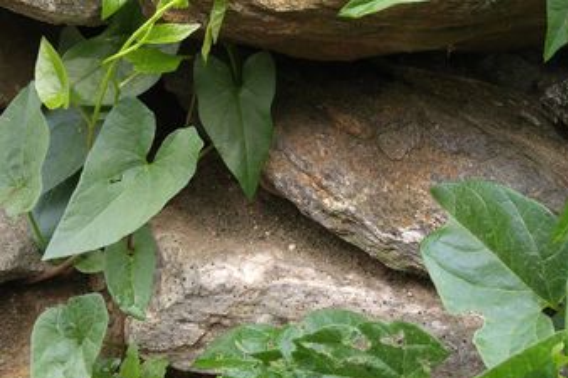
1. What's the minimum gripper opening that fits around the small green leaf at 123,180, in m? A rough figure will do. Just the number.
0.05
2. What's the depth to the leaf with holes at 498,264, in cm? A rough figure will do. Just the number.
86
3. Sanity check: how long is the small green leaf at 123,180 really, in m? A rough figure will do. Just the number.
0.10
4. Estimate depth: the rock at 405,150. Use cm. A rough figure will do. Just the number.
102
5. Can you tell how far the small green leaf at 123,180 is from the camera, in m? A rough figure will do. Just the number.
0.97
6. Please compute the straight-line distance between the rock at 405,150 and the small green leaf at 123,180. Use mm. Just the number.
166
